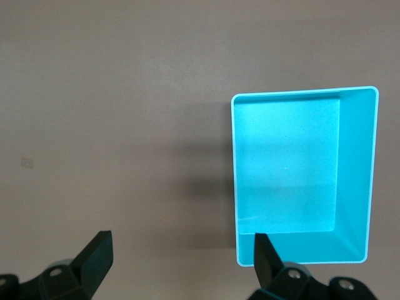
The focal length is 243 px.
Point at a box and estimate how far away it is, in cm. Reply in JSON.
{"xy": [370, 175], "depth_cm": 42.0}
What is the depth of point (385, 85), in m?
0.486
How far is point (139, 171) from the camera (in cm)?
53.4
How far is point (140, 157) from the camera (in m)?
0.529
